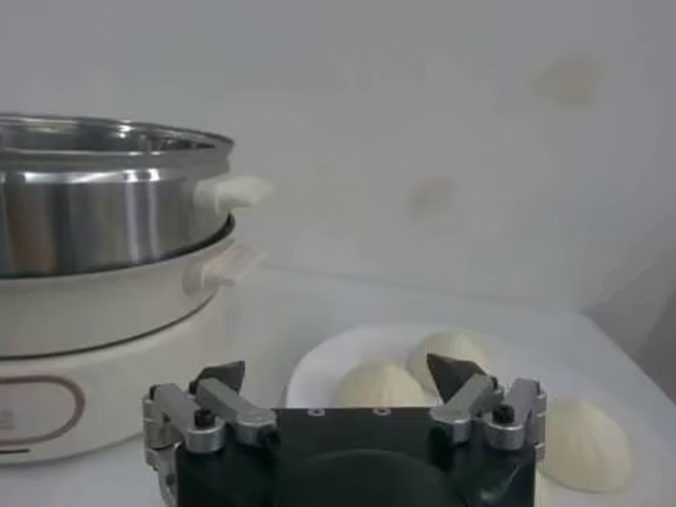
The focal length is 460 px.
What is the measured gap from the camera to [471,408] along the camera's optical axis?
162 mm

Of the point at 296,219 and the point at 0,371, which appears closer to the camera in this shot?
the point at 0,371

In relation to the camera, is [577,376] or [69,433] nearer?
[69,433]

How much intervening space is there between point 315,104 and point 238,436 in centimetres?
57.1

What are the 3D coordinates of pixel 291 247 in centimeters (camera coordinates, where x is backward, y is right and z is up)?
(-71.9, -7.4, 1.0)

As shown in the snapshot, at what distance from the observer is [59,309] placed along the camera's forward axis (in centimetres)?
27.4

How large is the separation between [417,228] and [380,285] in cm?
10.4

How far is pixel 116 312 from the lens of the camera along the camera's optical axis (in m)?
0.30

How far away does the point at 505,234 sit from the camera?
684mm

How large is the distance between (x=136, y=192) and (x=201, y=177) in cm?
5.6

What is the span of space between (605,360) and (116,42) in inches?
30.60

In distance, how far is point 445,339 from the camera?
0.50 m

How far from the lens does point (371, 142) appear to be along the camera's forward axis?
660 mm

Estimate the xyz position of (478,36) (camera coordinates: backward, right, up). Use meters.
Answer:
(-0.608, 0.184, 0.284)

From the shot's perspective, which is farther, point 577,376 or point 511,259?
point 511,259

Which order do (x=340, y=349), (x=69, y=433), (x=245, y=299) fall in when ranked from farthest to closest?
(x=245, y=299) > (x=340, y=349) > (x=69, y=433)

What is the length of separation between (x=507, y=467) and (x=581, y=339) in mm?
546

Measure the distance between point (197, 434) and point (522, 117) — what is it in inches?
24.58

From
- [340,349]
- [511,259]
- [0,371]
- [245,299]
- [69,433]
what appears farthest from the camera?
[511,259]

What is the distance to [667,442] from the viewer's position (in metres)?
0.42

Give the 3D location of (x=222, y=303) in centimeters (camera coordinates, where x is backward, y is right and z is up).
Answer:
(-42.7, -11.0, -4.7)

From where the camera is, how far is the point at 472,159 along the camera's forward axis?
0.66m

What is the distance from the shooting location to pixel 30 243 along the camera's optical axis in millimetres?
253
